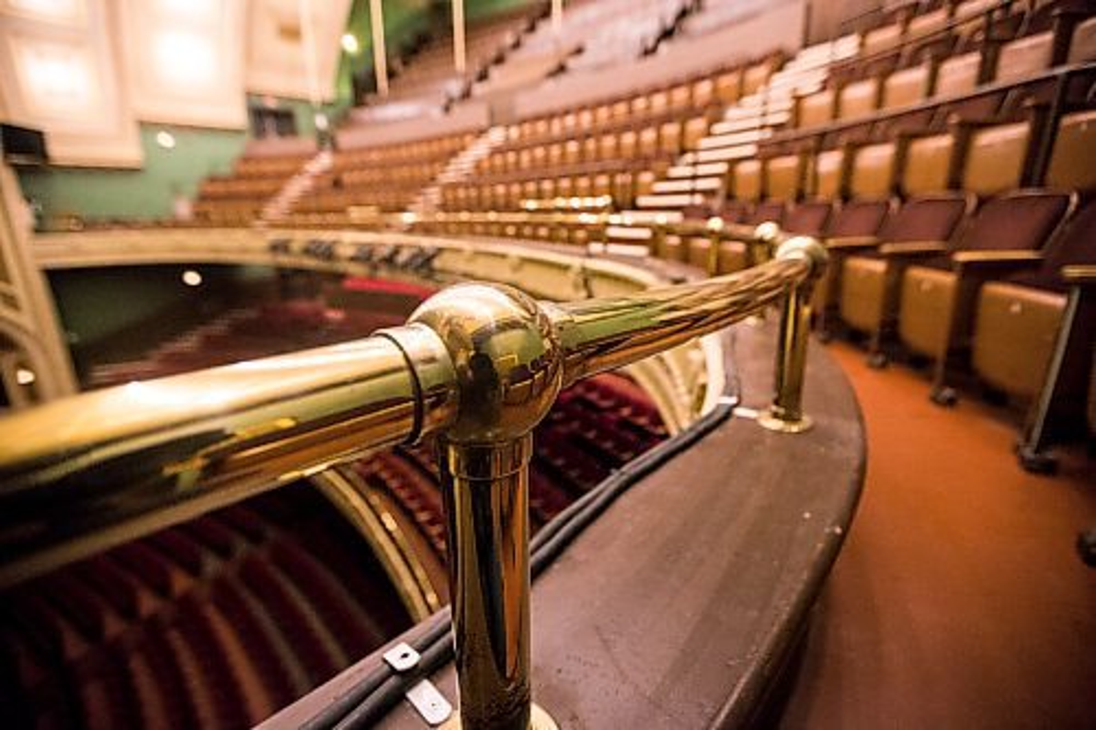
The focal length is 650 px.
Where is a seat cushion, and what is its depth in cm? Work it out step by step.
Position in the image: (1015, 336)
Edges: (1009, 393), (1020, 286)
Span in pixels = √((1020 - 1009)² + (393 - 286)²) = 108 px
True span ≈ 35.9 cm
Distance from the camera = focal length × true span / span in pixels = 650 × 35.9 / 108 = 216.1 cm
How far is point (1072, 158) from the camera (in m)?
2.48
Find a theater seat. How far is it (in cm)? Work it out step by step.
Position in the image: (972, 268)
Edges: (910, 349), (1044, 191)
Span in pixels = √((1044 - 910)² + (349 - 191)²) = 207 px
True span ≈ 79.5 cm
Distance from the camera = focal length × true span / span in pixels = 650 × 79.5 / 207 = 249.6 cm
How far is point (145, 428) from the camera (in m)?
0.61
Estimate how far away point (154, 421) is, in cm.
61.4
